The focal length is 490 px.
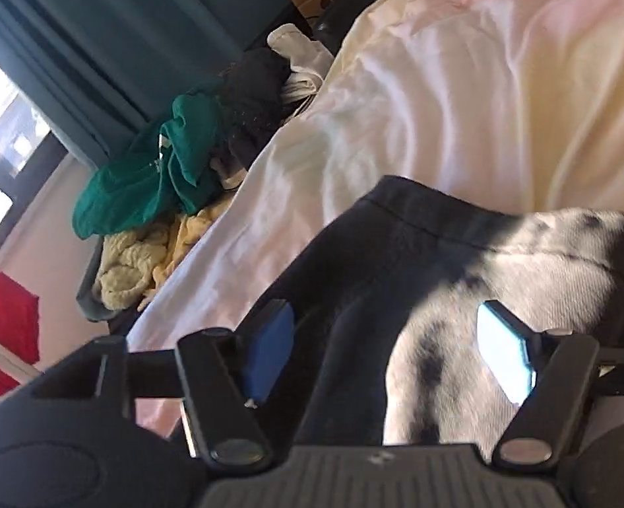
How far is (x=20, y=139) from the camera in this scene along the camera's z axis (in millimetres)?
1480

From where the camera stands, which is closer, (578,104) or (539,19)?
(578,104)

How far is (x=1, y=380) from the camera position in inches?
41.95

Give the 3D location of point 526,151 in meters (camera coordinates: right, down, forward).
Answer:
(0.131, -0.061, 0.276)

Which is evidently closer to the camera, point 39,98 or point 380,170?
point 380,170

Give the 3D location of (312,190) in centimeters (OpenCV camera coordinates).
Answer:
(0.1, -5.5, 42.9)

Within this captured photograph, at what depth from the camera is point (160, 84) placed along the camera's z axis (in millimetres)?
1432

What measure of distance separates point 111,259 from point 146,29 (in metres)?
0.713

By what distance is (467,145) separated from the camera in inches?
13.17

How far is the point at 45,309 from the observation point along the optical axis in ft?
4.799

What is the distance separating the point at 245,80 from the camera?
1.129 metres

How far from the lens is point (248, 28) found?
1.499 m

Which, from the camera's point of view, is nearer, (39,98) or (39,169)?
(39,98)

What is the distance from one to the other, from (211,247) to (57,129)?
114.3cm

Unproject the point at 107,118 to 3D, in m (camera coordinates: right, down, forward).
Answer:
(-0.642, -0.393, 1.382)

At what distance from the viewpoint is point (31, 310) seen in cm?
117.6

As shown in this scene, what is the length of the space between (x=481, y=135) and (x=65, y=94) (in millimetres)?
1365

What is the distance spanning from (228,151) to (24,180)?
86.9cm

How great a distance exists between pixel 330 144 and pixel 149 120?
3.790 feet

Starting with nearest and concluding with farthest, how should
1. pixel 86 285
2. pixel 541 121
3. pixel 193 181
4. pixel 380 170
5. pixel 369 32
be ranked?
pixel 541 121, pixel 380 170, pixel 369 32, pixel 193 181, pixel 86 285

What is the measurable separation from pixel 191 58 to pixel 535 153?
4.603 feet

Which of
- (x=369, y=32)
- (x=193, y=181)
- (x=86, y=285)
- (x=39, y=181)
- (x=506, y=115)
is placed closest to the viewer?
(x=506, y=115)

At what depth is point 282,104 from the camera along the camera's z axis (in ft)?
3.630
